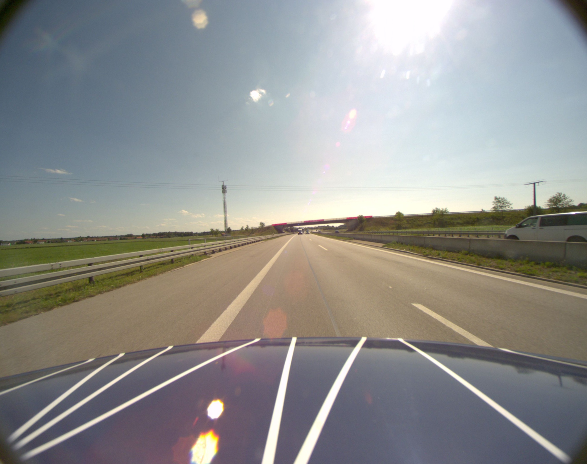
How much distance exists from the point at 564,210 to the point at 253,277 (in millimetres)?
128430

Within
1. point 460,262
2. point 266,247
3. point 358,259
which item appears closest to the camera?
point 460,262

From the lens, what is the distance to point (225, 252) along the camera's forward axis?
16.7m

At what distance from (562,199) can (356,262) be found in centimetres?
11640

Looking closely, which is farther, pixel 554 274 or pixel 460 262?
pixel 460 262

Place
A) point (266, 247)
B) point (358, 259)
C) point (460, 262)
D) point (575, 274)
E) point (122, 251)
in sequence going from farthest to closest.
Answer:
point (122, 251), point (266, 247), point (358, 259), point (460, 262), point (575, 274)

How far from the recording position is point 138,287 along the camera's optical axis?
6.61 m

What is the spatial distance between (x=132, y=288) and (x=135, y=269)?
1305 mm

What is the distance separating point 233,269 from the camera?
9.23 m

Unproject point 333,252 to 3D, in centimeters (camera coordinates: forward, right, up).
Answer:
(1516, 286, -131)

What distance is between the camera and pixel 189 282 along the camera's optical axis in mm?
7049

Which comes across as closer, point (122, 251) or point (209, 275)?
point (209, 275)

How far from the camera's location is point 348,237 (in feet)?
107

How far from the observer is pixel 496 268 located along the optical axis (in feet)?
24.8

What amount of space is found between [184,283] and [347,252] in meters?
10.5

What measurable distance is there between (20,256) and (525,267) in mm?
81282

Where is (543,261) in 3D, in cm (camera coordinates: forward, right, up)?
(694, 838, -90)

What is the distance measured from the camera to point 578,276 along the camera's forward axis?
587cm

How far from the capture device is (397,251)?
1403 centimetres

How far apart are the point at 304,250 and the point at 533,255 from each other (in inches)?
506

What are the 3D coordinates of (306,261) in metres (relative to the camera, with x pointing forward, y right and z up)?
(11.09, 0.65, -1.47)

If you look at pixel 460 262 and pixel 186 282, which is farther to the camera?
pixel 460 262

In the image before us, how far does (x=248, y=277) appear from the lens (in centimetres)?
766
